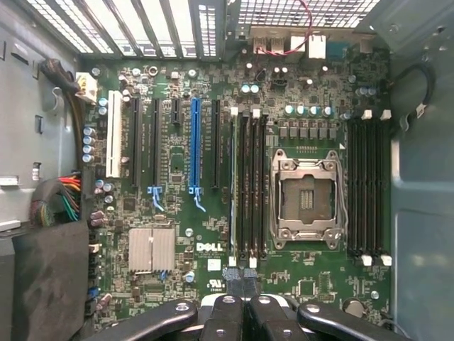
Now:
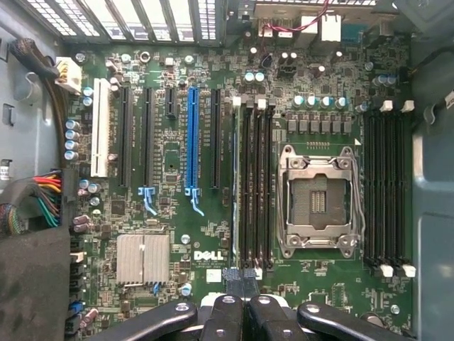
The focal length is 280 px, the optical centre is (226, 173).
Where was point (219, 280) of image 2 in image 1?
[219, 269]
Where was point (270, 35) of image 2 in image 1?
[264, 52]
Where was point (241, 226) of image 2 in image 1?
[238, 221]
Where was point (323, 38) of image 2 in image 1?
[310, 56]
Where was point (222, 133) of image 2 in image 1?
[221, 138]
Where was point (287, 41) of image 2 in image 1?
[279, 57]
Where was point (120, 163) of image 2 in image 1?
[132, 165]
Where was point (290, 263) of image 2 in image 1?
[282, 254]
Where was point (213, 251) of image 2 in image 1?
[213, 243]
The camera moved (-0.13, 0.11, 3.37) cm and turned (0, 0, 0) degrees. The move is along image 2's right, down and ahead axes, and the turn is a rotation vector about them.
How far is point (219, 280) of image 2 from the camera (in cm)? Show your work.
In image 1: (219, 269)
Lens distortion: small
Without the rotation = (219, 269) rotated by (0, 0, 0) degrees = (219, 269)
Disparity in y = 269 - 280 = -11 px
Pixels from centre = 269 - 173 = 96 px
Depth = (focal length * move down - pixels from centre * move ahead) / disparity = (280 * 0.11 - 96 * 3.37) / (-11) = (30.8 - 323.52) / (-11) = -292.72 / (-11) = 26.6 cm
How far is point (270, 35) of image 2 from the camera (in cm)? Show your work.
In image 1: (264, 52)
Lens distortion: small
Without the rotation = (264, 52) rotated by (0, 0, 0) degrees = (264, 52)
Disparity in y = 52 - 35 = 17 px
Pixels from centre = 52 - 173 = -121 px
Depth = (focal length * move down - pixels from centre * move ahead) / disparity = (280 * 0.11 - (-121) * 3.37) / 17 = (30.8 - (-407.77)) / 17 = 438.57 / 17 = 25.8 cm
